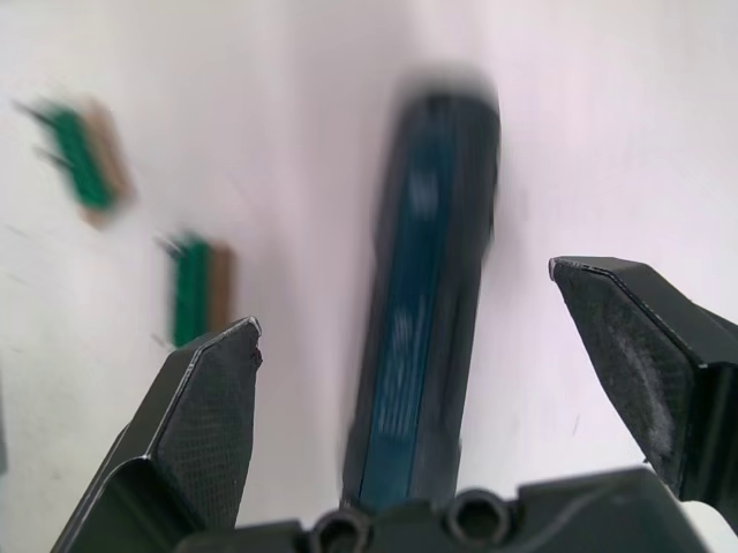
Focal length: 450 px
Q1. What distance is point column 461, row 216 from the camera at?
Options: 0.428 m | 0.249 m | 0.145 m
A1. 0.145 m

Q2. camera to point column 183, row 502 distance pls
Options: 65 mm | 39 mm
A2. 65 mm

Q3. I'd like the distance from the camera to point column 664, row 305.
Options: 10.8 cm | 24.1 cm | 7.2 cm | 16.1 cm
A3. 7.2 cm

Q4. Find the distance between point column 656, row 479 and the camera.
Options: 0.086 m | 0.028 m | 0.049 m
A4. 0.049 m

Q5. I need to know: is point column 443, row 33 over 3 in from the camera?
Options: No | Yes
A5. Yes

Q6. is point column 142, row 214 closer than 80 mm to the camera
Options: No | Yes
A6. No

